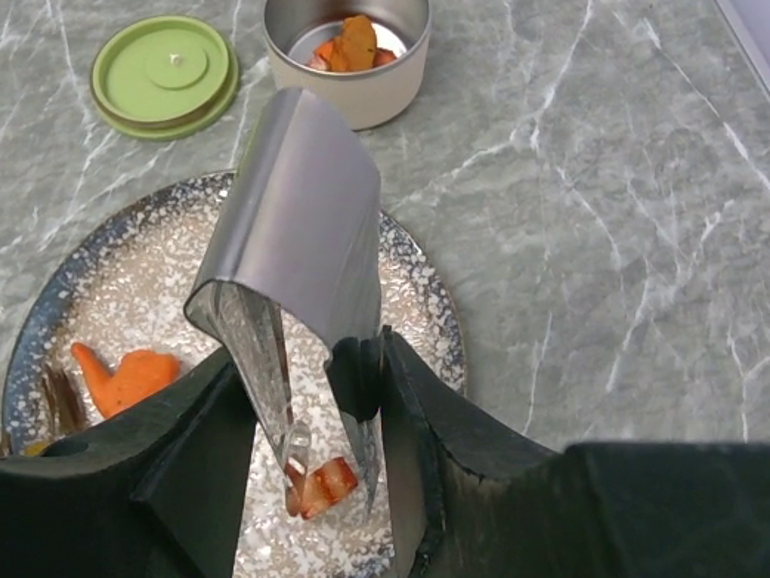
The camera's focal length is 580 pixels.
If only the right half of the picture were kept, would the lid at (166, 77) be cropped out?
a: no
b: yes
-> b: yes
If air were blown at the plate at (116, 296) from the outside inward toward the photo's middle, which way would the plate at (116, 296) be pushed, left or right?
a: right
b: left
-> a: right
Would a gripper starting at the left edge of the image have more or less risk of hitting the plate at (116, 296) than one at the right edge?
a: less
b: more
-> b: more
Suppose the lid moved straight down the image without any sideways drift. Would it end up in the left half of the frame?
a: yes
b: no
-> a: yes
